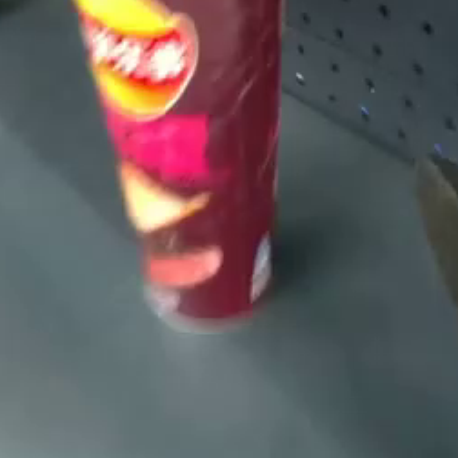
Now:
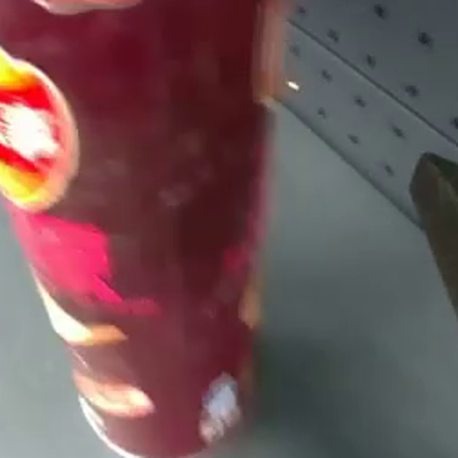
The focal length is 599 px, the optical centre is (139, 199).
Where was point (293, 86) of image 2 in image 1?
hidden
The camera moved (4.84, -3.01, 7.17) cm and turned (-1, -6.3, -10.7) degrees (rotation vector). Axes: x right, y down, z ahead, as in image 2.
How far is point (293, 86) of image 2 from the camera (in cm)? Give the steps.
Match in image 1: hidden, so can't triangulate
Depth: about 35.2 cm
